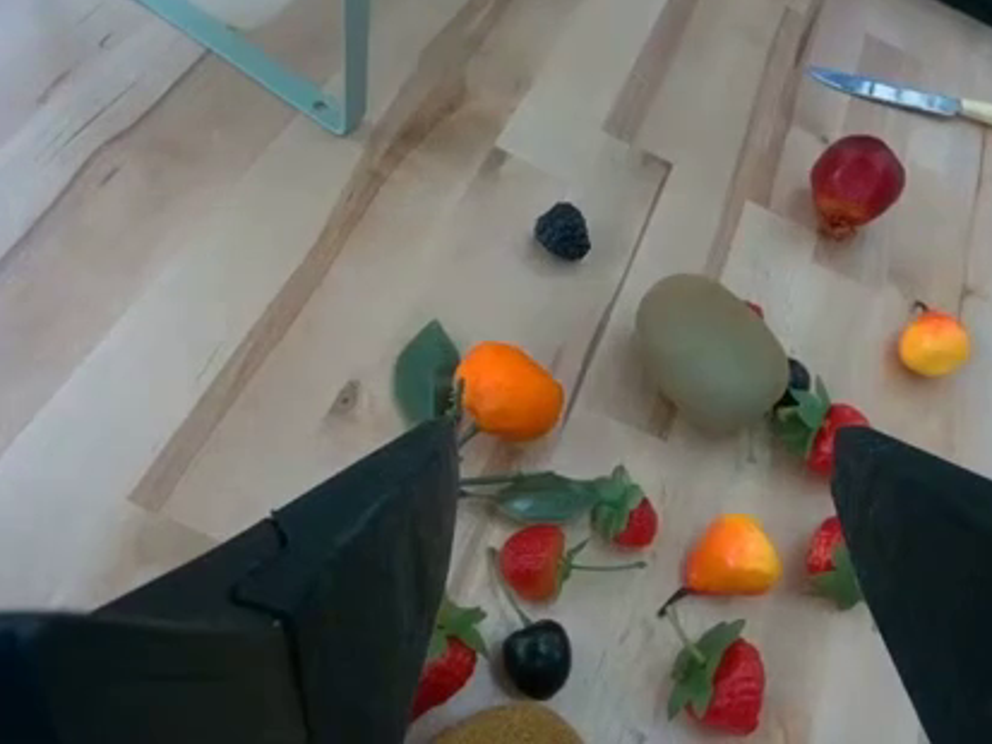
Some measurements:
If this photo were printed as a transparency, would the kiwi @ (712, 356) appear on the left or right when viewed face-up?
Right
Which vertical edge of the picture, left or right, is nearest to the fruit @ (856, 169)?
Right
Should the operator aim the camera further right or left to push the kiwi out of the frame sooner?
Left
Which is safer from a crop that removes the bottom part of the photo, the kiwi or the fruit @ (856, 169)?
The fruit
